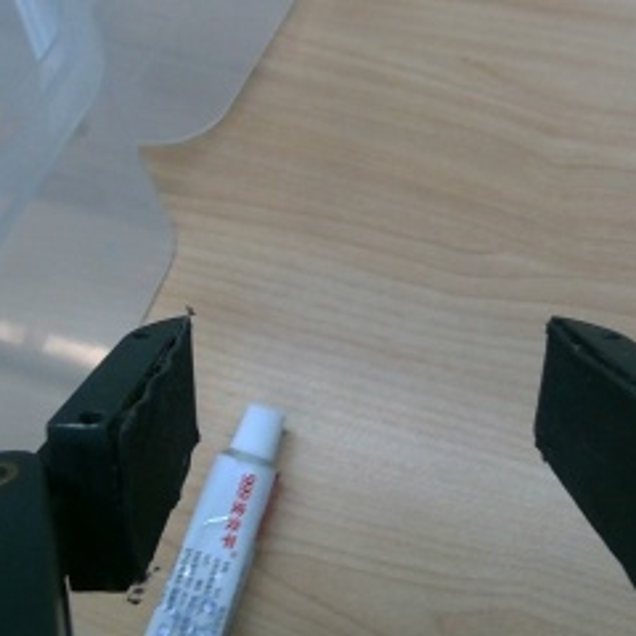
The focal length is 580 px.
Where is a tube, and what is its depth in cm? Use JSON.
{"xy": [213, 539], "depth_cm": 17.2}
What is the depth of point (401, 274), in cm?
22.1
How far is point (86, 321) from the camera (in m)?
0.22
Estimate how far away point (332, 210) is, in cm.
23.3
